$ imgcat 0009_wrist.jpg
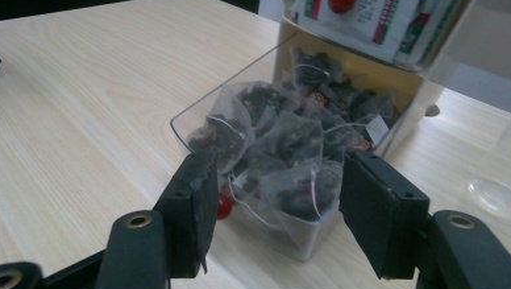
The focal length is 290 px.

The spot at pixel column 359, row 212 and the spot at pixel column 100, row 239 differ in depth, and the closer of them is the spot at pixel column 359, row 212.
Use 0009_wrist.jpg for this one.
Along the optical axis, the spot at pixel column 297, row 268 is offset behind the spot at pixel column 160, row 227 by 4.9 inches.
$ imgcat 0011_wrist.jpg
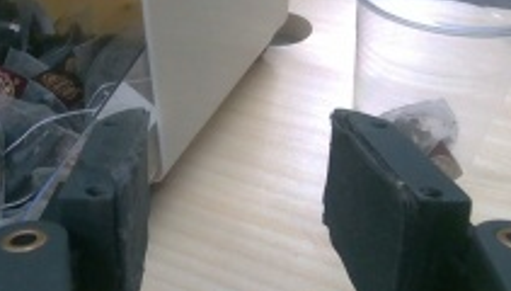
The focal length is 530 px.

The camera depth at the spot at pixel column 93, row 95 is 7.9 inches.
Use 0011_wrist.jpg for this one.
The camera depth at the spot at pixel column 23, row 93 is 7.8 inches.
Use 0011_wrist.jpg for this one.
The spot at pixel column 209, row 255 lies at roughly 8.5 inches from the camera.
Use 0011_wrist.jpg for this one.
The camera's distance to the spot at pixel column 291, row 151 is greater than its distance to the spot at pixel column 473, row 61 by 3.2 inches.
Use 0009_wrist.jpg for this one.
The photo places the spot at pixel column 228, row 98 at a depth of 8.9 inches.
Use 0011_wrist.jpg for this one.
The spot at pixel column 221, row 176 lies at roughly 9.9 inches from the camera.
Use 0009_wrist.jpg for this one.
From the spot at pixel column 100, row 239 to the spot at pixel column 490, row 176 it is 11.9 inches.
